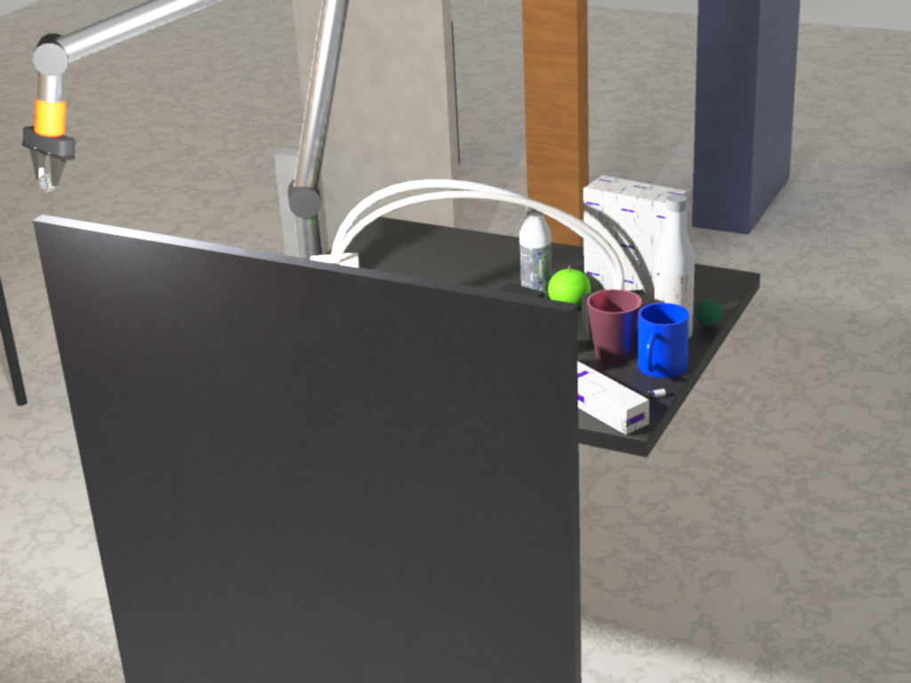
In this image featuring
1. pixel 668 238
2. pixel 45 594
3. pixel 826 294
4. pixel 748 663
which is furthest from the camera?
pixel 826 294

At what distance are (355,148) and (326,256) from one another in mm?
1992

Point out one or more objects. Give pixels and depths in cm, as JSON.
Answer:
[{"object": "ball", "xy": [708, 312], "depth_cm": 232.5}, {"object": "bottle", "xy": [675, 260], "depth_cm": 224.7}]

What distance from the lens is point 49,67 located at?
2235 mm

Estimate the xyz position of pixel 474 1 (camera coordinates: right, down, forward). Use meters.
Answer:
(0.092, -1.645, 7.094)

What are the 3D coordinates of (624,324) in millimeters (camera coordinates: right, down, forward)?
(255, -26, 2222)

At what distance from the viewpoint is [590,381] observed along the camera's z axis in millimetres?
2133

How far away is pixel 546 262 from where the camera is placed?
2439 millimetres

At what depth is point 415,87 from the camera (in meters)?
4.06

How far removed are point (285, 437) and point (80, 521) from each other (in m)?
1.55

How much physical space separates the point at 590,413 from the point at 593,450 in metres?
1.38

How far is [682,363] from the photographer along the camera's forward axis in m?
2.21

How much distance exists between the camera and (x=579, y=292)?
7.842 ft

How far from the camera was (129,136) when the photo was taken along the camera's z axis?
5620mm

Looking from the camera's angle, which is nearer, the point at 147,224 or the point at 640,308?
the point at 640,308

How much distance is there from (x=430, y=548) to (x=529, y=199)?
2.073ft

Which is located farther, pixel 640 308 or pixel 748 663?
pixel 748 663

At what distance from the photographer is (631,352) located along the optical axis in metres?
2.27
